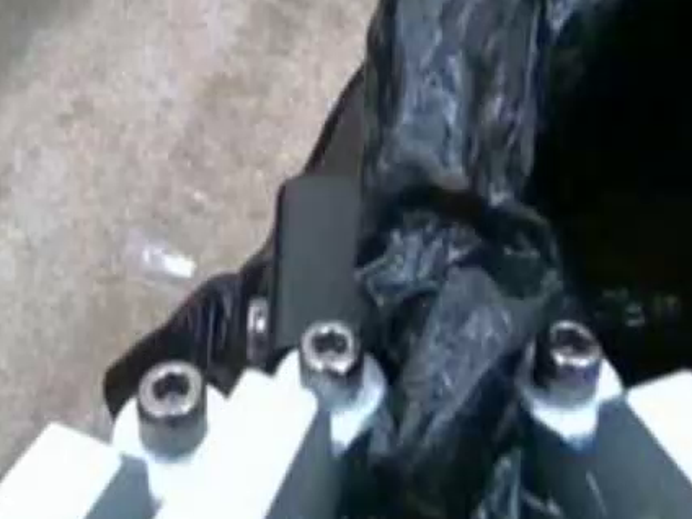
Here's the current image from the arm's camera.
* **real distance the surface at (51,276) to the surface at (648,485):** 0.50 meters
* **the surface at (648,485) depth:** 0.09 meters
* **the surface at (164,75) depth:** 0.65 meters
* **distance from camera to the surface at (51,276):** 0.53 meters
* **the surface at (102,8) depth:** 0.68 meters
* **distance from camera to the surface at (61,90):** 0.62 meters
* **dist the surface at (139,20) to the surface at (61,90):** 0.09 meters
